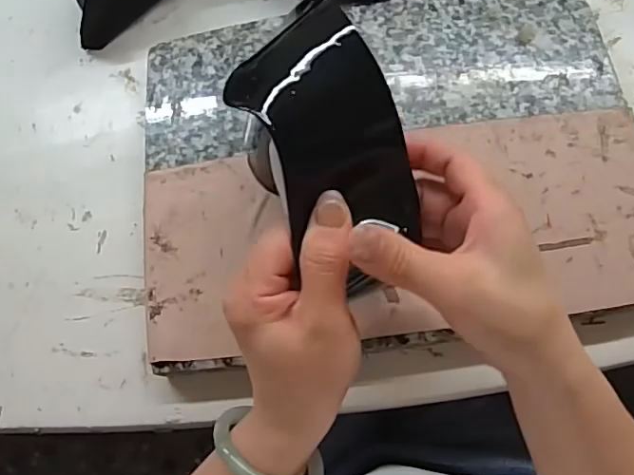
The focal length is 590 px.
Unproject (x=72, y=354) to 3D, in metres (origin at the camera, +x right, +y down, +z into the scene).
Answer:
(-0.195, 0.093, 0.434)

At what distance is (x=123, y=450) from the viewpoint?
1137 mm

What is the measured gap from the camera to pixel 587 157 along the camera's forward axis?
15.47 inches

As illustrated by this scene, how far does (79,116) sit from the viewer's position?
50.1cm

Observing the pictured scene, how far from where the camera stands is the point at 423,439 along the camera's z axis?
1.606 ft

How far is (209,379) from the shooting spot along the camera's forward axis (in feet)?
1.36

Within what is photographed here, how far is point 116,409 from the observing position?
41.7cm

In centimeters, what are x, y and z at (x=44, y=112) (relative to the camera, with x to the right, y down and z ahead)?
(-25.9, -12.0, 51.0)

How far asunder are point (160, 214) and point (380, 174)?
21.1cm

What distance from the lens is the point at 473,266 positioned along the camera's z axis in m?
0.25

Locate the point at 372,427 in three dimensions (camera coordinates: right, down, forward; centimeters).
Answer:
(4.8, 16.4, 49.0)

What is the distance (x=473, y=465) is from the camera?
0.44 m

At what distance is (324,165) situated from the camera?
268 millimetres
